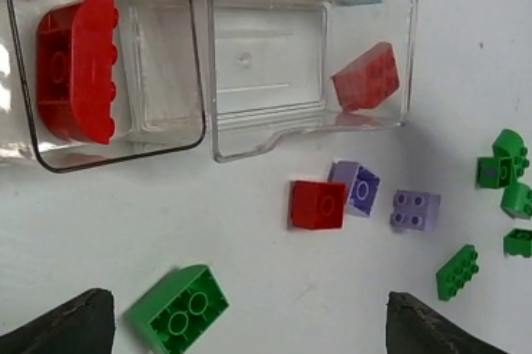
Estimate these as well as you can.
1. left or right to line up w/ the blocky green brick at (181, 307)?
Left
2. Along the approach direction, how far must the gripper still advance to reach the blocky green brick at (181, 307)?
About 8.5 centimeters
3. Tell me how far the end effector's fingertips are from the tiny red brick at (317, 202).
About 23.4 centimeters
